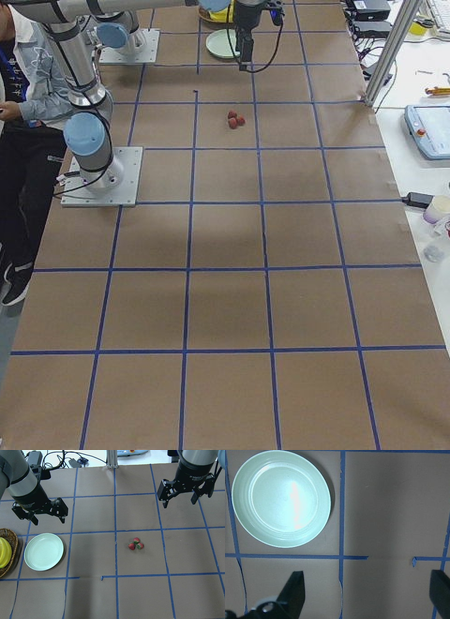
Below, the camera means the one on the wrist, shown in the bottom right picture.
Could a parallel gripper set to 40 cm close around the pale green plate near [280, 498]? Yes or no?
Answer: yes
